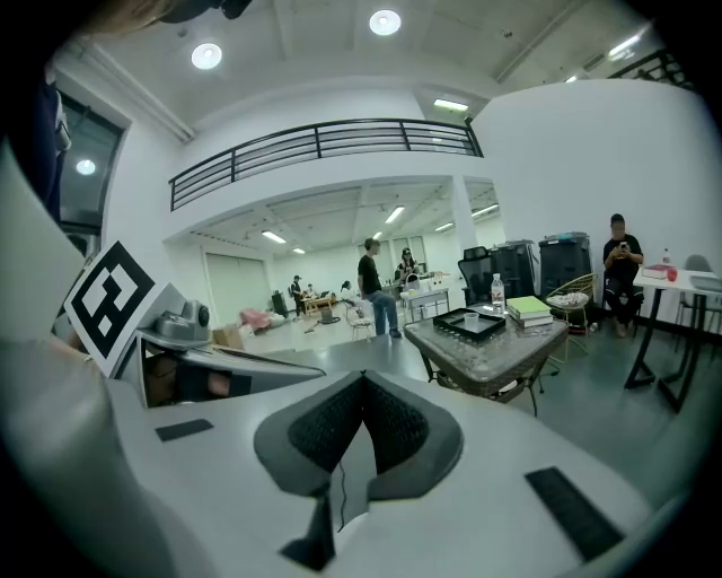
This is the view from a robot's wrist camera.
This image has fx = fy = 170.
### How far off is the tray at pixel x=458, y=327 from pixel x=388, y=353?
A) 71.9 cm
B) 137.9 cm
B)

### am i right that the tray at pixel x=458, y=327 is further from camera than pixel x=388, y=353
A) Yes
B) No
B)

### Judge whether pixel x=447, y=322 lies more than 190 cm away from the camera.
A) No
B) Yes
A)

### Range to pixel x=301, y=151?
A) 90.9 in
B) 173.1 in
A)

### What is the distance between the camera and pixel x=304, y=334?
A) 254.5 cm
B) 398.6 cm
B)

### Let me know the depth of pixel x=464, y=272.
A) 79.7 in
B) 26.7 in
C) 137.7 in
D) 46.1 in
A)

